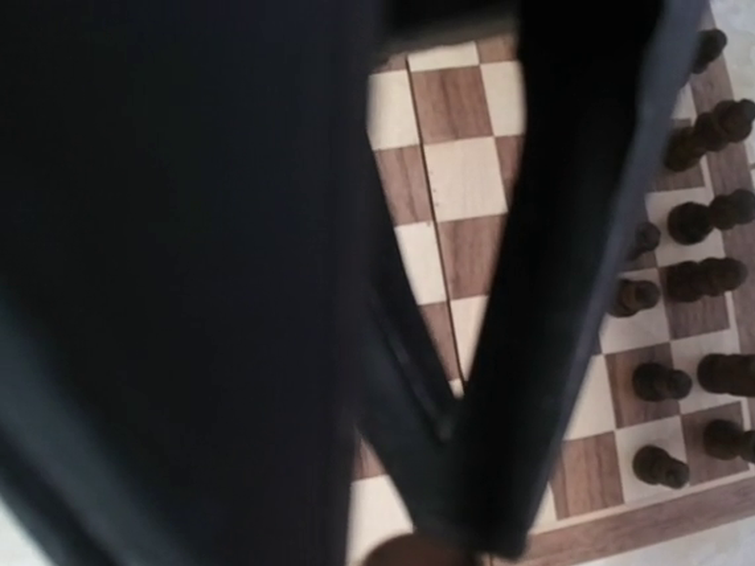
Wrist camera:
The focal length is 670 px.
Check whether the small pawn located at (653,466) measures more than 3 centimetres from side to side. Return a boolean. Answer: False
